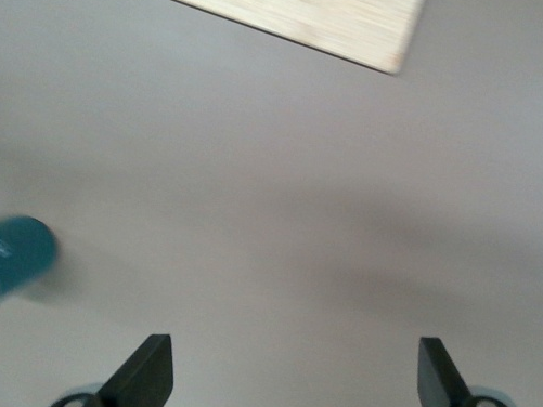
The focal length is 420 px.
the dark teal cup side relative to gripper (left/right) - Left
the dark teal cup depth (from camera) - 44.1cm
